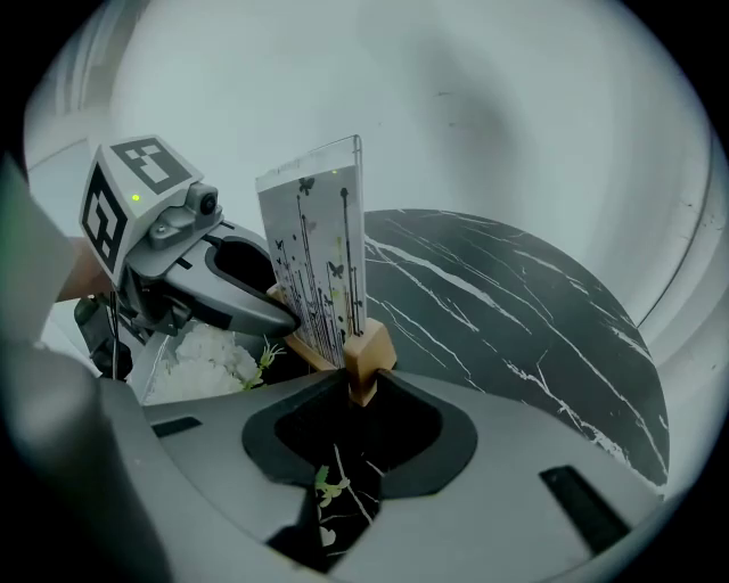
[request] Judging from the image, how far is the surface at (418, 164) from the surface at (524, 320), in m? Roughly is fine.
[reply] 0.41
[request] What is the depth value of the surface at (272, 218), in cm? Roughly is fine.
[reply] 11
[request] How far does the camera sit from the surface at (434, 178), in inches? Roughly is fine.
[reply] 15
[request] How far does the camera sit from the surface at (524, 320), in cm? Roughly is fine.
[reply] 13
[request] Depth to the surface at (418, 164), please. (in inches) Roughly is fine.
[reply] 14
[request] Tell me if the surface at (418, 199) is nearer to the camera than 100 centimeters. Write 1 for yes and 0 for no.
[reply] 1
